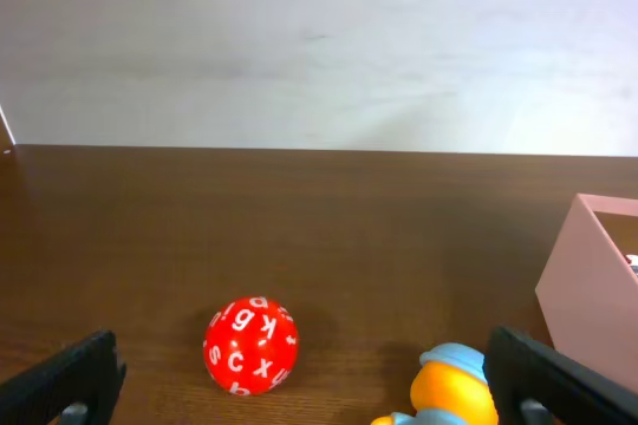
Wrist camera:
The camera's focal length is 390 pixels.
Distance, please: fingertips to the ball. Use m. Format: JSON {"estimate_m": 0.15}
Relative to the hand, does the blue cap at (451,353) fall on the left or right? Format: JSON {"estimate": "right"}
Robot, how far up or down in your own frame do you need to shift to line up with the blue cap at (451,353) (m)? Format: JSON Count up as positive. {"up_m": -0.11}
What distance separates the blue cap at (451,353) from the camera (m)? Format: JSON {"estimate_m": 0.24}
